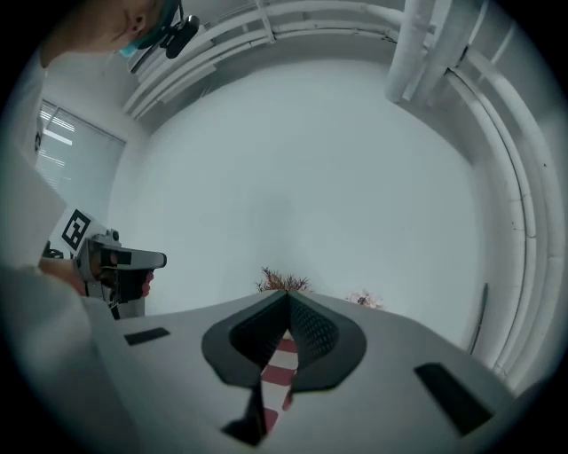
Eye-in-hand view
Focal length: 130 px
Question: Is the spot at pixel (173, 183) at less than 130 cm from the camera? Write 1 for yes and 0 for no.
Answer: 1

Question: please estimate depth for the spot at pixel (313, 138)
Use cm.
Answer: 60.8 cm.

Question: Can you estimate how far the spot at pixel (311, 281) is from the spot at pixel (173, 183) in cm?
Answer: 114.1 cm.

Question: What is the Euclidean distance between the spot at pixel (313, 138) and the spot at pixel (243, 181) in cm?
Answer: 42.5 cm.

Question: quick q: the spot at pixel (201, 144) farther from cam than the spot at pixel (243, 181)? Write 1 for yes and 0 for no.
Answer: 1

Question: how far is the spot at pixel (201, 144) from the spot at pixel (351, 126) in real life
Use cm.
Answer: 99.1 cm.

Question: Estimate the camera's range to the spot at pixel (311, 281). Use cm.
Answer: 53.5 cm.

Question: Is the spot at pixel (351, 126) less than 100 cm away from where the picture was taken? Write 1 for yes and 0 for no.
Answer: 1

